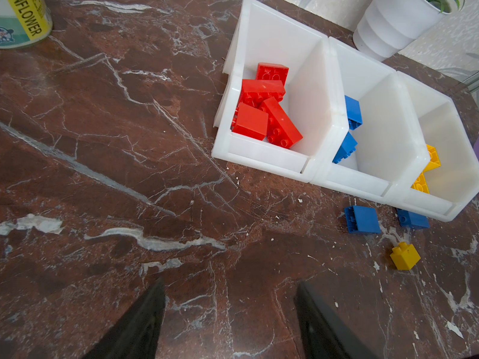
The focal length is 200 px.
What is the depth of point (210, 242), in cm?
20.7
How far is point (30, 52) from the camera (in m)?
0.217
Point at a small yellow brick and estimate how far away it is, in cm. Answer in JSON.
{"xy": [405, 255], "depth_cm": 26.3}
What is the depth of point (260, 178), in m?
0.253
